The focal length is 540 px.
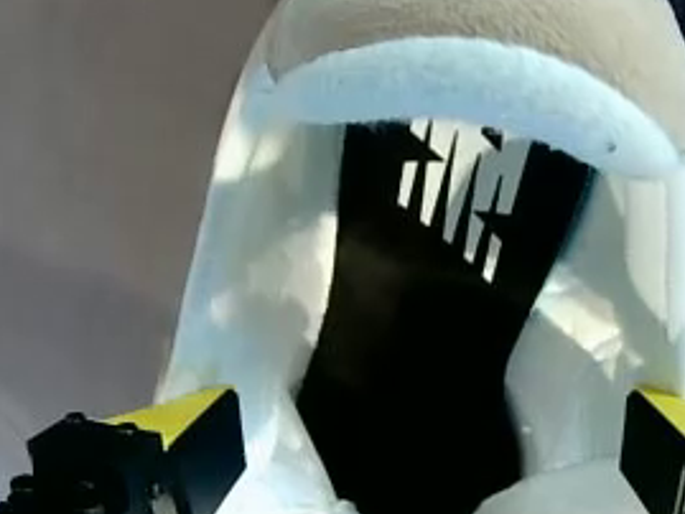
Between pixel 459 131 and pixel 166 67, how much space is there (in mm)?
105

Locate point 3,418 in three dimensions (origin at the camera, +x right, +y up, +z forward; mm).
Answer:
(-234, -114, 302)

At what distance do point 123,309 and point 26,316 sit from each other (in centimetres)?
6.9

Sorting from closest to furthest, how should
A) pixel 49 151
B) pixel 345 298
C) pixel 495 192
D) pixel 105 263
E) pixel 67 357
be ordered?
pixel 495 192 < pixel 345 298 < pixel 49 151 < pixel 105 263 < pixel 67 357

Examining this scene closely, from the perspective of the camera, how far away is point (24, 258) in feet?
0.727

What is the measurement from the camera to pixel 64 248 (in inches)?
8.39

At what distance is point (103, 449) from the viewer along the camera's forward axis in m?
0.072

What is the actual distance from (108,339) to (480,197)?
19.0 centimetres

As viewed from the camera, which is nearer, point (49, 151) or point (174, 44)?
point (174, 44)

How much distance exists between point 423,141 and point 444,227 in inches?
0.91

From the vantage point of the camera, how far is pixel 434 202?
5.14 inches

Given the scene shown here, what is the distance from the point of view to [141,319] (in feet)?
0.737

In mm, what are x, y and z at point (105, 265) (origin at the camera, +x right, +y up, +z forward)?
(-101, -6, 213)

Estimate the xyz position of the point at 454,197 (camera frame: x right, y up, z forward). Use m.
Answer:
(0.027, 0.015, 0.128)

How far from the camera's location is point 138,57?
6.52 inches

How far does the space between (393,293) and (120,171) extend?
0.374ft

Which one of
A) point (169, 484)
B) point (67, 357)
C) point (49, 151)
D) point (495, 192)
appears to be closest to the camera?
point (169, 484)

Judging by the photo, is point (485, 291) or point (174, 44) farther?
point (174, 44)

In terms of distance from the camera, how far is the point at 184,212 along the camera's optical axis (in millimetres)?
193

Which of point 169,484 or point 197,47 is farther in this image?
point 197,47

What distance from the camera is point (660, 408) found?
8.7cm

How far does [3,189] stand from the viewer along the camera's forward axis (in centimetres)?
20.4
